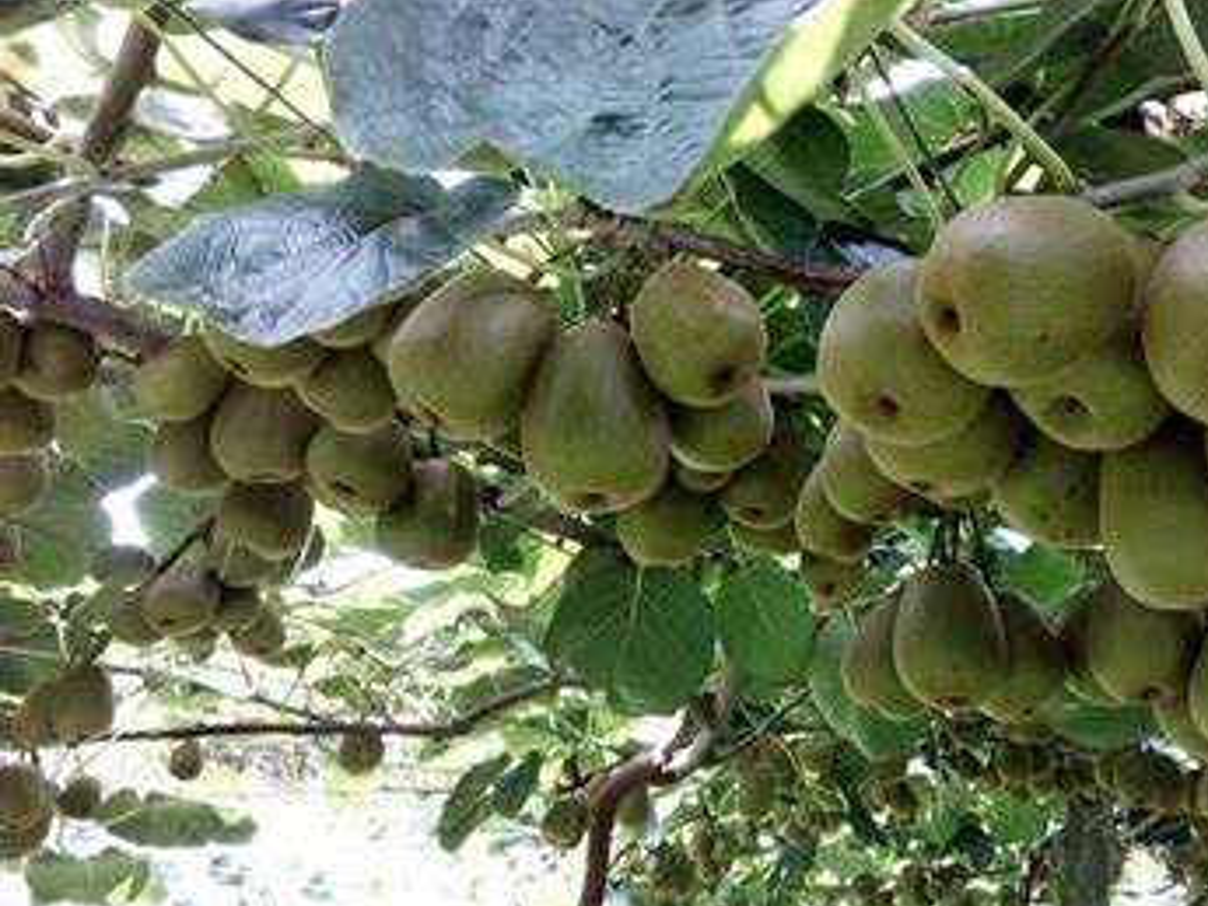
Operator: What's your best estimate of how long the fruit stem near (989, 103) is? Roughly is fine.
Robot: 6 cm
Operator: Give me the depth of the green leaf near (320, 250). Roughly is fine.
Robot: 65 cm
